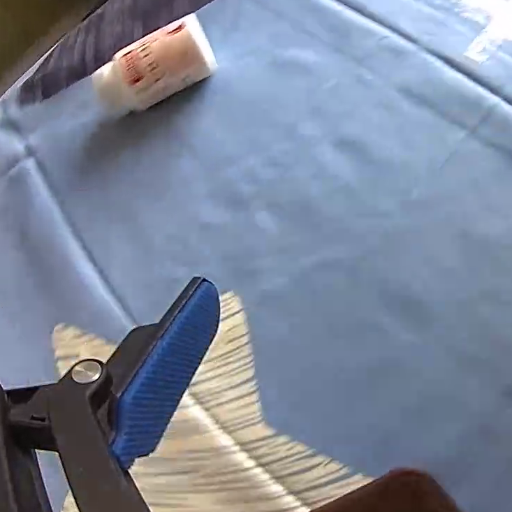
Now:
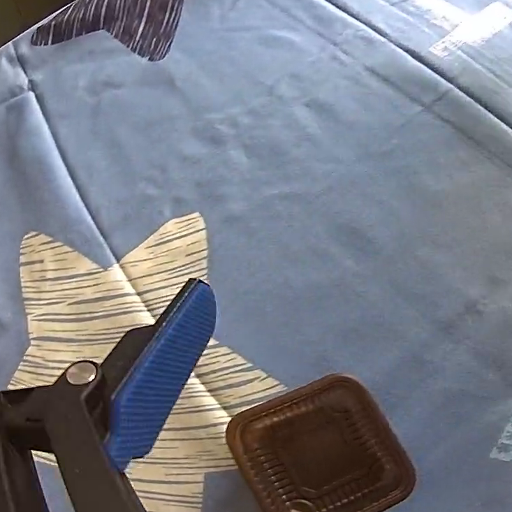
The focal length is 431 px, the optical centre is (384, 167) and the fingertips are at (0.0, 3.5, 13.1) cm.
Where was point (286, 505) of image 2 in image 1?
out of view
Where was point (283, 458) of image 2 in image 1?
out of view
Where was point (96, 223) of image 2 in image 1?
[125, 311]
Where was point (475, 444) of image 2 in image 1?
out of view
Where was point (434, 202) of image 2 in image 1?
[490, 252]
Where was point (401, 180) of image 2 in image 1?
[452, 229]
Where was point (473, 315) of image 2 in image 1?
out of view
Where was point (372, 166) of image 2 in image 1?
[418, 215]
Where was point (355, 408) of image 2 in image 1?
[423, 489]
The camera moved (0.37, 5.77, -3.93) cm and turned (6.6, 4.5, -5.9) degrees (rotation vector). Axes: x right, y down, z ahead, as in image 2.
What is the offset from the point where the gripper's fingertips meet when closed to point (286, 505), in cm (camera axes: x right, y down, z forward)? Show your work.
Same point in image 1: out of view, so can't triangulate
Depth by eye ≈ 15.8 cm
Right of the camera ≈ -4.7 cm
Down from the camera ≈ 16.5 cm
From the fingertips = (right, down, depth) - fingertips = (-4.7, 16.5, 15.8) - (0.0, 3.5, 13.1) = (-4.7, 13.0, 2.7) cm
Would closing now pinch that exact spot? no
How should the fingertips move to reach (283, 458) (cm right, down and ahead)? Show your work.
Same point in image 1: out of view, so can't triangulate
Depth by eye ≈ 17.5 cm
Right of the camera ≈ -5.0 cm
Down from the camera ≈ 14.5 cm
From the fingertips = (right, down, depth) - fingertips = (-5.0, 14.5, 17.5) - (0.0, 3.5, 13.1) = (-5.0, 11.0, 4.4) cm
Would closing now pinch that exact spot? no
